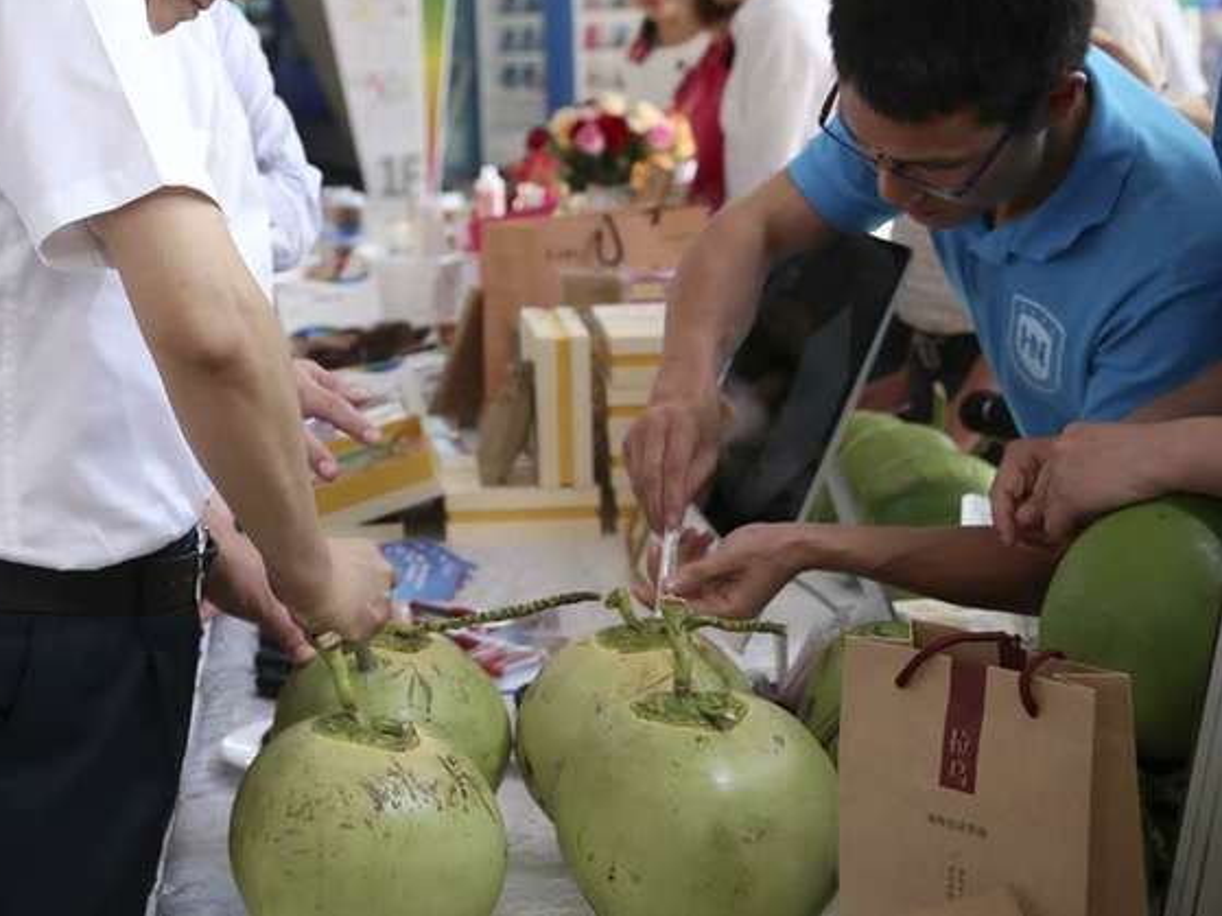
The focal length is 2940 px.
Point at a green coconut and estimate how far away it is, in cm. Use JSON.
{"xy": [1148, 611], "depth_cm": 194.8}
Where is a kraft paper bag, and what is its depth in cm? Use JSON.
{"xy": [560, 252], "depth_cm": 370.0}
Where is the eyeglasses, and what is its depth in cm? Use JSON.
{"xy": [906, 169], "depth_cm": 233.9}
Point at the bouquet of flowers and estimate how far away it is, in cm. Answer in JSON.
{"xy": [608, 149], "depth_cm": 472.2}
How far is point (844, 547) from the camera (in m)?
2.267
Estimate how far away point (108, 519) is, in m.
2.021
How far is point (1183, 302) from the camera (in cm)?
225.3
